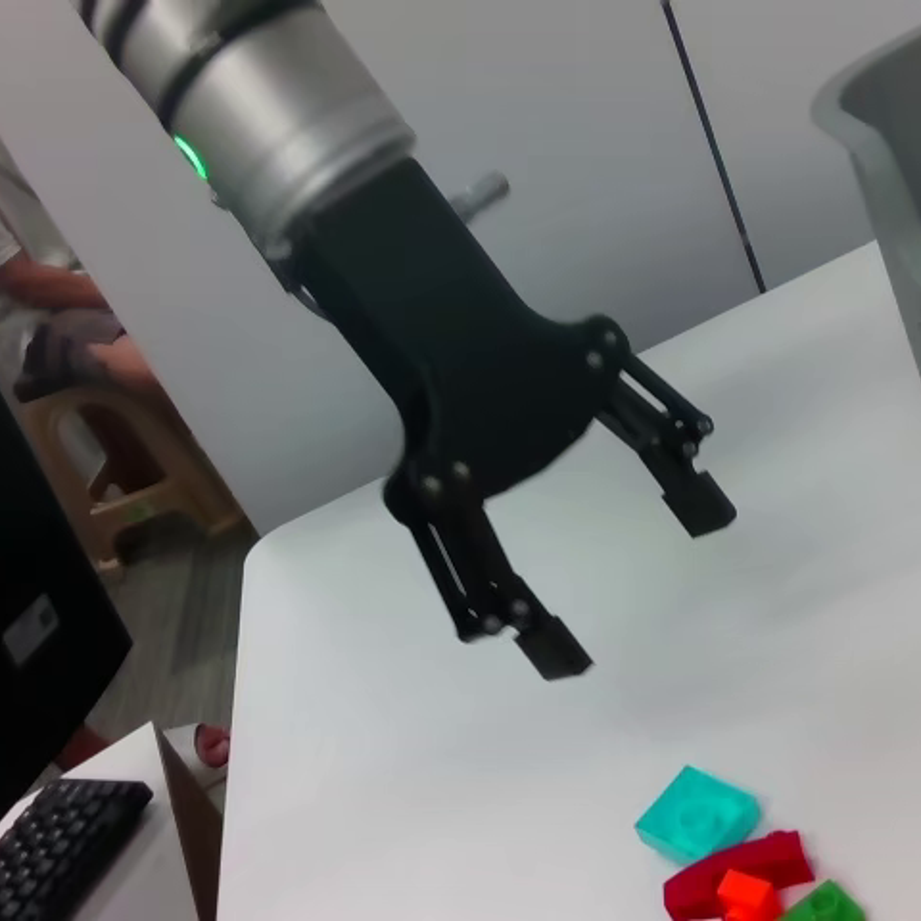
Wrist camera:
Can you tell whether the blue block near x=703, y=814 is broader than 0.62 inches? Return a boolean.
true
